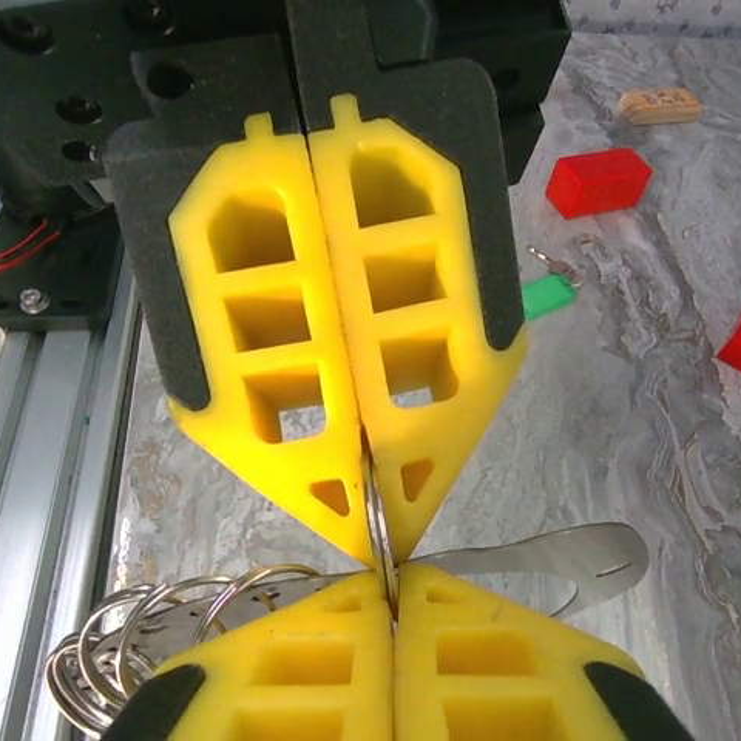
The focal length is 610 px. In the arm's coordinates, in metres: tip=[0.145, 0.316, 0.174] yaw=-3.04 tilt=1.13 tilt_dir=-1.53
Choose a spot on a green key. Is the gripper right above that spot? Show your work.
Green key: at (548, 295)
Going straight down, the gripper lands at: (394, 599)
Error right in the picture: about 0.114 m
Error up in the picture: about 0.228 m
Picture right, in the arm's axes = (cos(yaw), sin(yaw)) = (cos(-3.04), sin(-3.04)) = (-0.995, -0.101)
Picture up, in the arm's axes = (-sin(yaw), cos(yaw)) = (0.101, -0.995)
Move = error right * picture right + error up * picture up = 0.114 * (-0.995, -0.101) + 0.228 * (0.101, -0.995) = (-0.090, -0.238) m
Target = tip + move = (0.145, 0.316) + (-0.090, -0.238) = (0.055, 0.078) m
Length of the move = sqrt((-0.090)^2 + (-0.238)^2) = 0.254 m
Lined up (within 0.02 m)? 0.254 >= 0.02, so no
